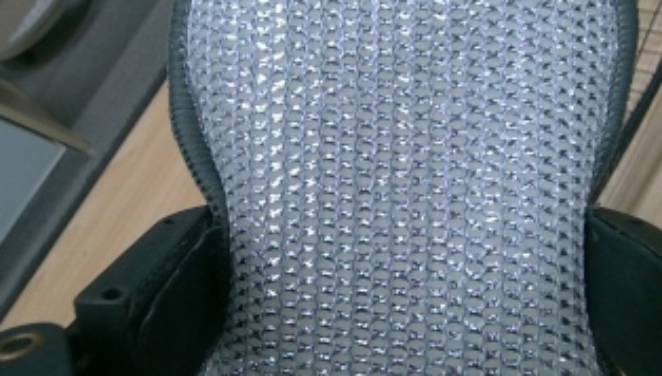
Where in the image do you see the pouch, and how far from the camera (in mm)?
(405, 205), 85 mm

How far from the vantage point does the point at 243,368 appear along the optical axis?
0.086m

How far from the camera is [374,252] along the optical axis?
0.276ft

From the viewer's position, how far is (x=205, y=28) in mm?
90

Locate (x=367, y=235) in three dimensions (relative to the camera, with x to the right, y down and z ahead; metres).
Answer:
(0.007, 0.009, 0.085)

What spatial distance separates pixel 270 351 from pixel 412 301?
0.028 metres

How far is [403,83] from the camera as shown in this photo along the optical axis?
0.087 m

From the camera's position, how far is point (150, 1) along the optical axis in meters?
1.510

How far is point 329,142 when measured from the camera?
8.6 cm

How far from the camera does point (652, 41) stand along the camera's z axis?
263 mm

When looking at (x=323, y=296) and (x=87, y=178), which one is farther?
(x=87, y=178)

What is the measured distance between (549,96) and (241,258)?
0.066 m

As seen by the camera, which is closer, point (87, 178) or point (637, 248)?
point (637, 248)

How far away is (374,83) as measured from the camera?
3.42 inches

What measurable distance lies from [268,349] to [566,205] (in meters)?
0.062

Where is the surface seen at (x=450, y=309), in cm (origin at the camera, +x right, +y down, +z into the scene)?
(2.2, 2.2, 8.2)

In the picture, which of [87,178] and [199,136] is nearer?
[199,136]
